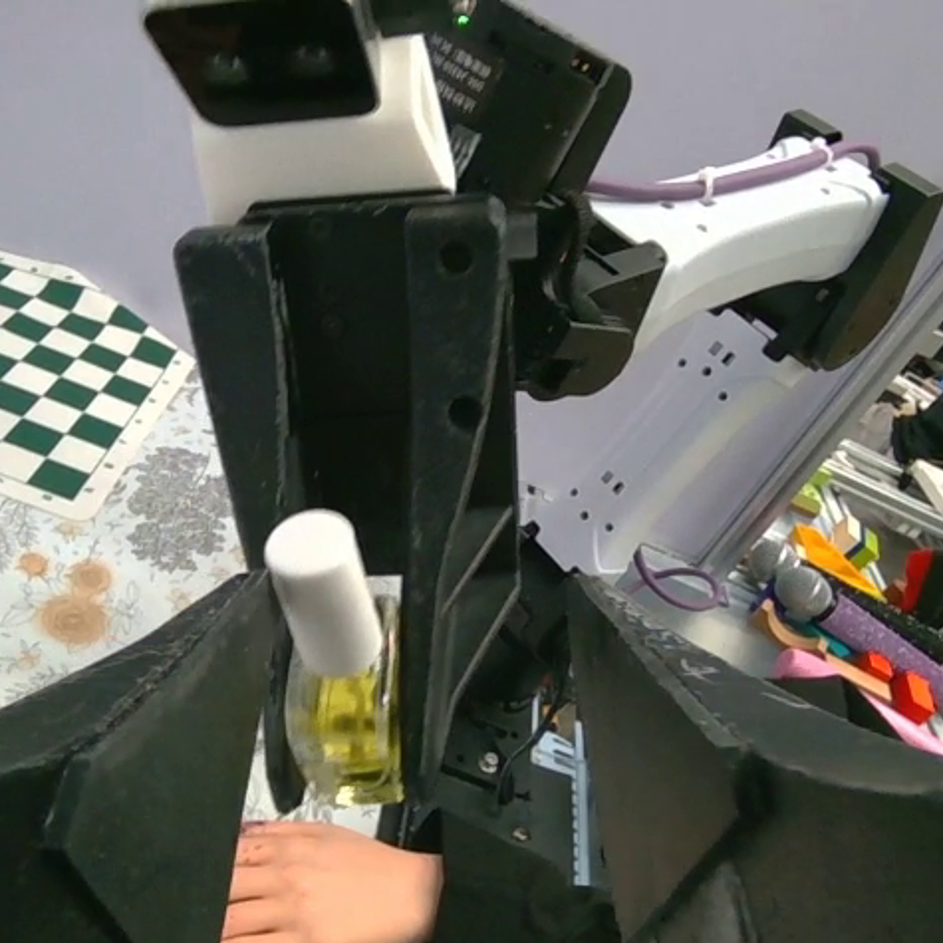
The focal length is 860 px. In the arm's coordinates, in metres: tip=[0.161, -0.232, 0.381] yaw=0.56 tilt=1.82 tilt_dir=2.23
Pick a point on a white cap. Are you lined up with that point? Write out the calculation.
White cap: pixel (312, 554)
Going straight down, the gripper lands at: (376, 661)
Gap right in the picture: about -0.019 m
Gap up in the picture: about -0.001 m
Picture right, in the arm's axes = (cos(yaw), sin(yaw)) = (cos(0.56), sin(0.56)) = (0.847, 0.531)
Picture up, in the arm's axes = (-sin(yaw), cos(yaw)) = (-0.531, 0.847)
Move = gap right * picture right + gap up * picture up = -0.019 * (0.847, 0.531) + (-0.001) * (-0.531, 0.847) = (-0.016, -0.011) m
Target = tip + move = (0.161, -0.232) + (-0.016, -0.011) = (0.145, -0.243) m
Length of the move = sqrt((-0.016)^2 + (-0.011)^2) = 0.019 m
Lined up (within 0.02 m)? 0.019 < 0.02, so yes
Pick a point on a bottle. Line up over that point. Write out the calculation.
Bottle: pixel (342, 624)
Going straight down, the gripper lands at: (376, 661)
Gap right in the picture: about -0.011 m
Gap up in the picture: about -0.004 m
Picture right, in the arm's axes = (cos(yaw), sin(yaw)) = (cos(0.56), sin(0.56)) = (0.847, 0.531)
Picture up, in the arm's axes = (-sin(yaw), cos(yaw)) = (-0.531, 0.847)
Move = gap right * picture right + gap up * picture up = -0.011 * (0.847, 0.531) + (-0.004) * (-0.531, 0.847) = (-0.007, -0.009) m
Target = tip + move = (0.161, -0.232) + (-0.007, -0.009) = (0.154, -0.241) m
Length of the move = sqrt((-0.007)^2 + (-0.009)^2) = 0.011 m
Already lined up (within 0.02 m)? 0.011 < 0.02, so yes
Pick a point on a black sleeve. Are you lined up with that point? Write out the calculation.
Black sleeve: pixel (511, 908)
Going straight down, the gripper lands at: (376, 661)
Gap right in the picture: about 0.177 m
Gap up in the picture: about 0.141 m, ignoring height (the point only appears below the landing spot because of the viewpoint)
Picture right, in the arm's axes = (cos(yaw), sin(yaw)) = (cos(0.56), sin(0.56)) = (0.847, 0.531)
Picture up, in the arm's axes = (-sin(yaw), cos(yaw)) = (-0.531, 0.847)
Move = gap right * picture right + gap up * picture up = 0.177 * (0.847, 0.531) + 0.141 * (-0.531, 0.847) = (0.075, 0.213) m
Target = tip + move = (0.161, -0.232) + (0.075, 0.213) = (0.236, -0.019) m
Length of the move = sqrt(0.075^2 + 0.213^2) = 0.226 m
Lined up (within 0.02 m)? 0.226 >= 0.02, so no
